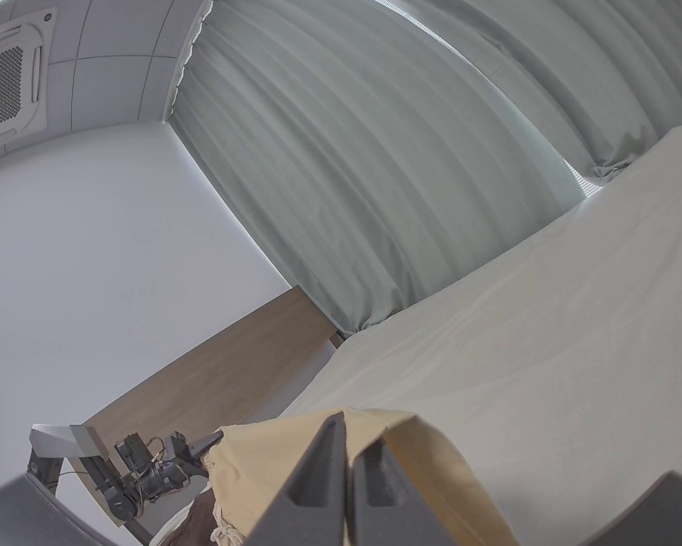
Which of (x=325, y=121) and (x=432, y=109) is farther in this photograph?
(x=325, y=121)

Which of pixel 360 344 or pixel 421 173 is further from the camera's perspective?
pixel 360 344

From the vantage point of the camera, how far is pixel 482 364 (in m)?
0.371

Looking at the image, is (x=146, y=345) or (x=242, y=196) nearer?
(x=146, y=345)

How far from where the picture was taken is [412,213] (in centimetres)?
100.4

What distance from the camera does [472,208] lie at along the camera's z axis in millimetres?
857

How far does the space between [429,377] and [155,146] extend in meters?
2.399

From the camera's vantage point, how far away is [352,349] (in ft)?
3.700

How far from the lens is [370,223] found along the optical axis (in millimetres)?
1146

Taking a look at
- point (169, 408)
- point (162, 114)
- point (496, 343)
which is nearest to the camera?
point (496, 343)

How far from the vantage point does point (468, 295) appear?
0.725m

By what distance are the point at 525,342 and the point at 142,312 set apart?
1.474 m

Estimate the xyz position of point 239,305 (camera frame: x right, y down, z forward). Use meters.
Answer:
(-0.595, 0.180, 1.301)

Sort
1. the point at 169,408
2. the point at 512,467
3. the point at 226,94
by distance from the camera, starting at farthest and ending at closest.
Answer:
the point at 226,94 > the point at 169,408 > the point at 512,467

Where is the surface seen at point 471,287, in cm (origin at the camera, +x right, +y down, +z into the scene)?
(46.3, 4.7, 76.3)

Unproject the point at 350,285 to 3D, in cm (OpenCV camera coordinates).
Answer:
(5.1, 6.8, 132.8)

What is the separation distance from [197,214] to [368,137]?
1223mm

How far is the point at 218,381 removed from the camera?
0.919 metres

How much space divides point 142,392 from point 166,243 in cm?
87.5

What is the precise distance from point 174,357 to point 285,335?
58.6cm

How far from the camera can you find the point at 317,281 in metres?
1.446

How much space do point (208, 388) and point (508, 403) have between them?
1082mm

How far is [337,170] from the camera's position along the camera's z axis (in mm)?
1116
